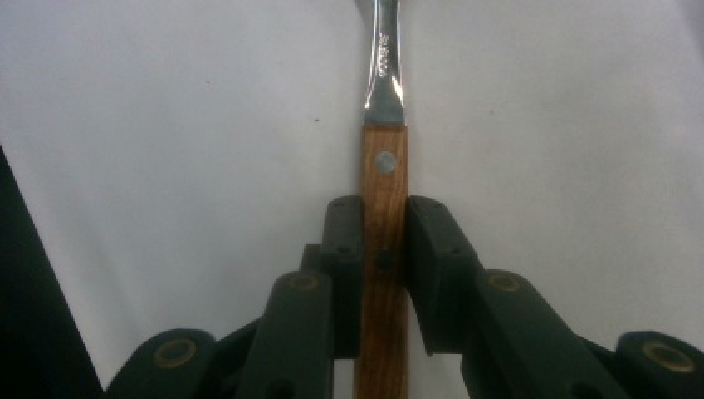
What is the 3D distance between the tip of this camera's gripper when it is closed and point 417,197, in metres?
0.025

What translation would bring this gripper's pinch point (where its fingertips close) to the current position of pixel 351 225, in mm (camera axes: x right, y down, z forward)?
(-9, -1, -33)

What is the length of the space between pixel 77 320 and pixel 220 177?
0.063 meters

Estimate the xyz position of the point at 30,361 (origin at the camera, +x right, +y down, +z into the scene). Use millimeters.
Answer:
(-99, 50, 111)

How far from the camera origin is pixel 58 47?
11.1cm

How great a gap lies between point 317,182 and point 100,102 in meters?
0.072

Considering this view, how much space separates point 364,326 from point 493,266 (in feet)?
0.162

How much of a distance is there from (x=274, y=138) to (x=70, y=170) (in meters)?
0.064

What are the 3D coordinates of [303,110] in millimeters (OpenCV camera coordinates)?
(-15, -27, 111)

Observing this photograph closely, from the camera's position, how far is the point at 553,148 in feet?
0.365

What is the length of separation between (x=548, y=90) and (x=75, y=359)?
0.553 ft

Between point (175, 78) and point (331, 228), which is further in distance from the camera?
point (175, 78)

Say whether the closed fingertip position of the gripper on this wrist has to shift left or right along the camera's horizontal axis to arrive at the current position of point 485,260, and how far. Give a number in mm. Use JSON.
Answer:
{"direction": "right", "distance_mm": 33}

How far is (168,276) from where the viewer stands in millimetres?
111

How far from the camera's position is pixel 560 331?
2.12 inches

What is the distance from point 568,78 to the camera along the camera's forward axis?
4.38 inches

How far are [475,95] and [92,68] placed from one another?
11.9 cm

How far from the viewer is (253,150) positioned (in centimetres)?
11.1

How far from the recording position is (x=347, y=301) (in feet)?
0.225

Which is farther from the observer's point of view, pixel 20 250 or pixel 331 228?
pixel 20 250

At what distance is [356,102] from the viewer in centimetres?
11.1

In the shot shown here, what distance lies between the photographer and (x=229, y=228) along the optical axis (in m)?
0.111

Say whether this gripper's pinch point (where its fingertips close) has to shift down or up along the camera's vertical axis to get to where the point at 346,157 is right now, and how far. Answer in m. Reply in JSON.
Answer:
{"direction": "up", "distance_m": 0.019}

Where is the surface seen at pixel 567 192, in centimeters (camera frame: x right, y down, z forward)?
(6.7, -0.2, 11.1)

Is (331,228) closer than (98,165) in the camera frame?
Yes
